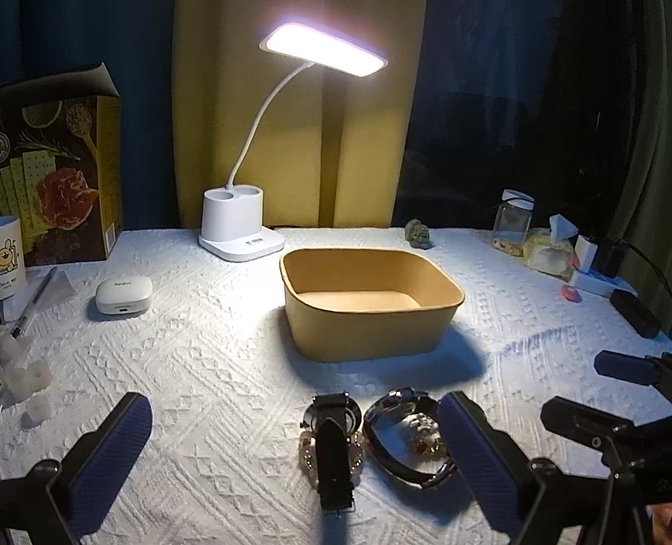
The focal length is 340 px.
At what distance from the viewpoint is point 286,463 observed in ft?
0.599

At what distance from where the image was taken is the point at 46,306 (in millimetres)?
256

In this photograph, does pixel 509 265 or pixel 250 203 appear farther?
pixel 509 265

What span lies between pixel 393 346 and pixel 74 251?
1.288 ft

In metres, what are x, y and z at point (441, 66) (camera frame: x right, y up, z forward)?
(0.219, 0.407, 0.560)

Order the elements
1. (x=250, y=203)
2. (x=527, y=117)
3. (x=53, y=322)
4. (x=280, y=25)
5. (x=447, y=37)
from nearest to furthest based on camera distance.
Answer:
(x=280, y=25), (x=53, y=322), (x=250, y=203), (x=447, y=37), (x=527, y=117)

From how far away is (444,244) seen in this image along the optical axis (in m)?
0.578

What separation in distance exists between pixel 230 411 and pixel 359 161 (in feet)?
1.420

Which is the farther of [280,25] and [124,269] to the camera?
[124,269]

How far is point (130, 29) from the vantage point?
33.0 cm

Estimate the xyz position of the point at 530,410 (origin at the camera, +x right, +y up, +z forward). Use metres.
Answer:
(0.178, -0.117, 0.248)

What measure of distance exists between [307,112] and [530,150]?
0.636 metres

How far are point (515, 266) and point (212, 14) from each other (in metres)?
0.622

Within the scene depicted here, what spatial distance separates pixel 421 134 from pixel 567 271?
37.4 cm

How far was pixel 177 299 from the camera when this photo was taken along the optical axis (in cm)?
31.8

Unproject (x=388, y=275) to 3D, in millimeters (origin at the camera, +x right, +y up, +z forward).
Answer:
(59, -3, 379)

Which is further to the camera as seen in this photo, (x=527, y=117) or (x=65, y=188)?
(x=527, y=117)

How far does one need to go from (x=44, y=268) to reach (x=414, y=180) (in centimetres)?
64.1

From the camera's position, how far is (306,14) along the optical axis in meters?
0.377

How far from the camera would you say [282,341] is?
0.947ft

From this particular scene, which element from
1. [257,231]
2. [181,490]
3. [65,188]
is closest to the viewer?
[181,490]

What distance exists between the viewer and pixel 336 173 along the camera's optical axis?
0.549m

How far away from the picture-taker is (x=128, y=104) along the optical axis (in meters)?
0.389
